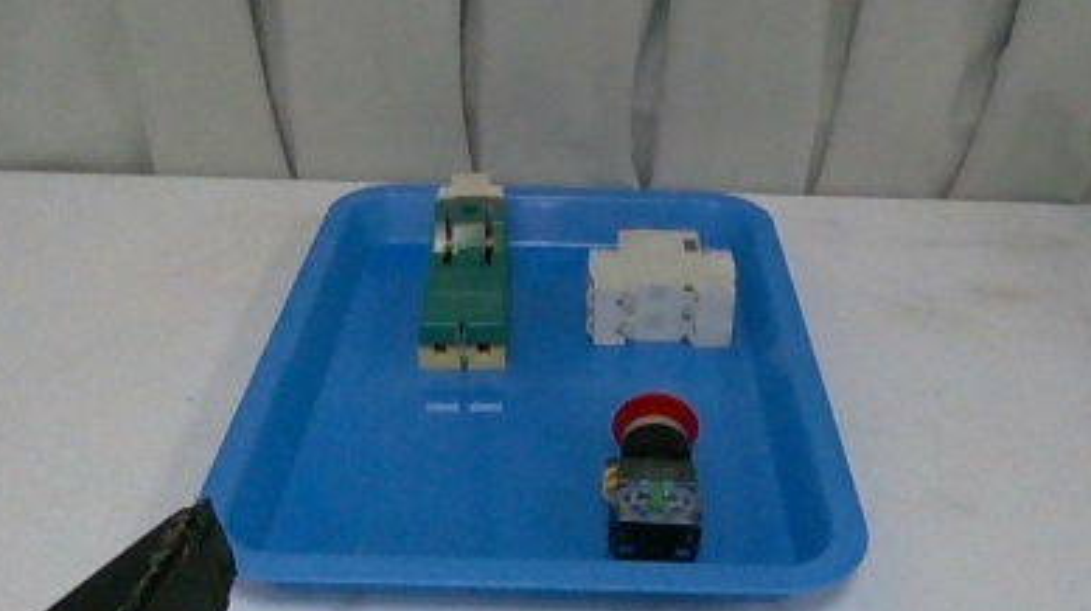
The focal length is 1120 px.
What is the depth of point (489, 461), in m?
0.51
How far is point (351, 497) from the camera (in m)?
0.49
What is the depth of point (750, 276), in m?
0.62
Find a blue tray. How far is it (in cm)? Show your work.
Position in the image: (368, 469)
Edges: (249, 386), (824, 396)
Size in the image = √((824 - 249)² + (396 - 386)²) = 575 px
Actual size ≈ 26.0 cm
Distance from the camera = focal length × actual size / size in the image = 1120 × 26.0 / 575 = 50.6 cm
